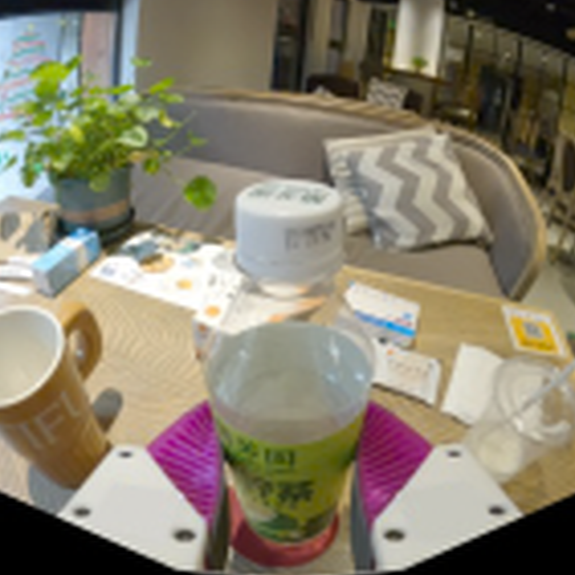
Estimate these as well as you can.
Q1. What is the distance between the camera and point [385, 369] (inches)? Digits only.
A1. 14.4

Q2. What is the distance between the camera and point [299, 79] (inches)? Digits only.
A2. 154.4

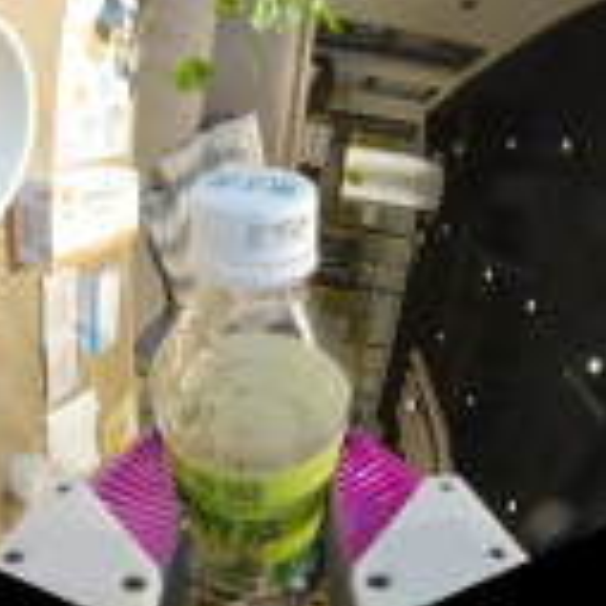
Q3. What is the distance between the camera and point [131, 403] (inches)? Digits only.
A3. 25.1

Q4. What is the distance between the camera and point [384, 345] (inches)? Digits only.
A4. 263.7

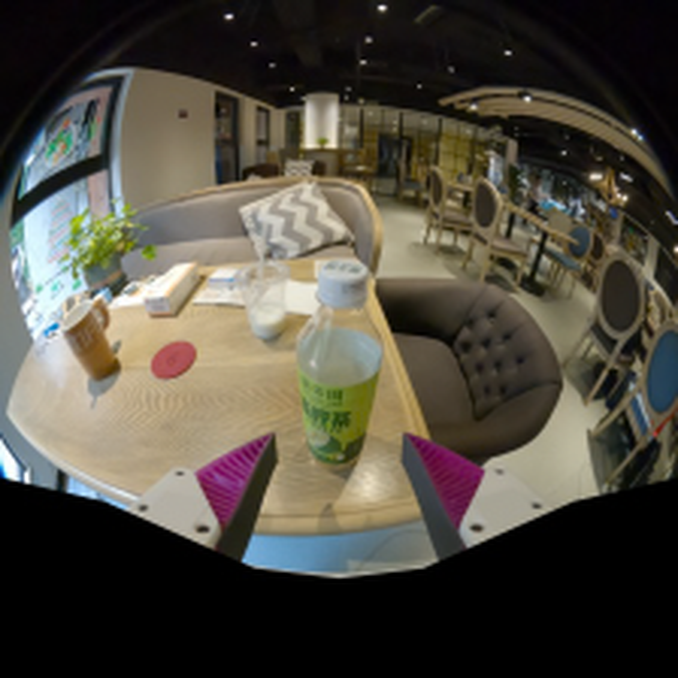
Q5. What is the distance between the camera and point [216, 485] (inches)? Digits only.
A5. 3.4

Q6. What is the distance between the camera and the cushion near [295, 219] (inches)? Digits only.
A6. 47.2

